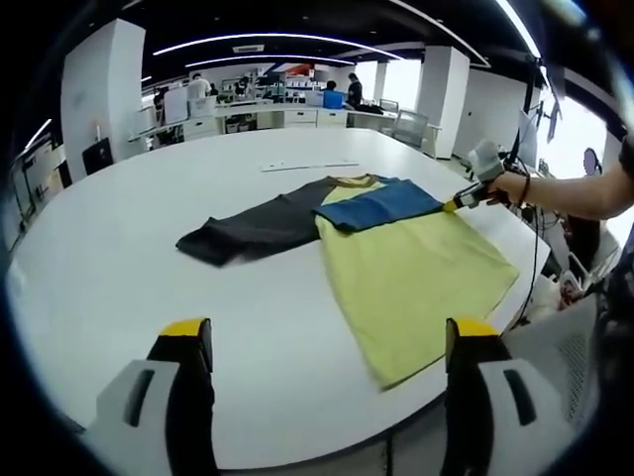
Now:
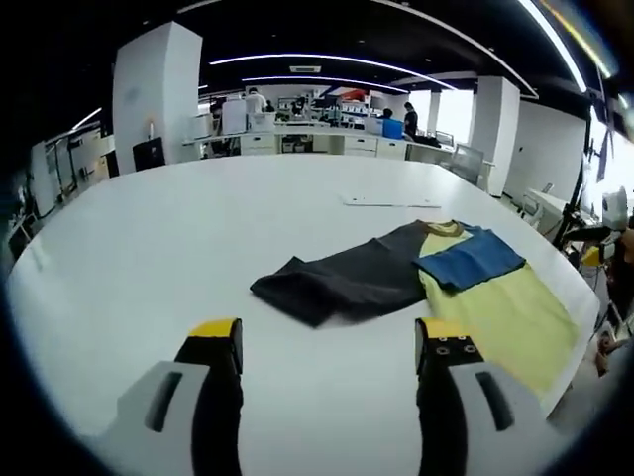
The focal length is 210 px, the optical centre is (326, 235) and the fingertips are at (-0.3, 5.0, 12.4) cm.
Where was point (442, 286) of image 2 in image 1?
[336, 226]
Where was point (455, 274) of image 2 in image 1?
[355, 217]
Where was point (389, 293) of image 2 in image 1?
[285, 235]
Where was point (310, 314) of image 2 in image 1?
[218, 257]
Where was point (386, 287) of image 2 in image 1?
[284, 231]
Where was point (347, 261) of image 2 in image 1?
[252, 214]
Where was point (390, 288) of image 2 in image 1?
[287, 231]
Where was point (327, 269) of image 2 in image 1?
[234, 222]
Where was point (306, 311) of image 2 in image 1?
[215, 256]
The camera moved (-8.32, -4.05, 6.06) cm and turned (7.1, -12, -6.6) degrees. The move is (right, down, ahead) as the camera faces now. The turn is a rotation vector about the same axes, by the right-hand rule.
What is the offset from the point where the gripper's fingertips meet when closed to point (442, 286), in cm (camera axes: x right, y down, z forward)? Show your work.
Same point in image 1: (336, 226)
Lens distortion: too large to triangulate
Depth by eye ≈ 26.8 cm
Right of the camera ≈ 17.0 cm
Down from the camera ≈ 7.3 cm
Offset = (right, down, depth) - fingertips = (17.0, 7.3, 26.8) - (-0.3, 5.0, 12.4) = (17.3, 2.3, 14.4) cm
Between the fingers? no
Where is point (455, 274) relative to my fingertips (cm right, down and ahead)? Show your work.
Same point in image 1: (355, 217)
Lens distortion: too large to triangulate
Depth by eye ≈ 29.0 cm
Right of the camera ≈ 20.8 cm
Down from the camera ≈ 6.2 cm
Offset = (right, down, depth) - fingertips = (20.8, 6.2, 29.0) - (-0.3, 5.0, 12.4) = (21.1, 1.2, 16.6) cm
Between the fingers? no
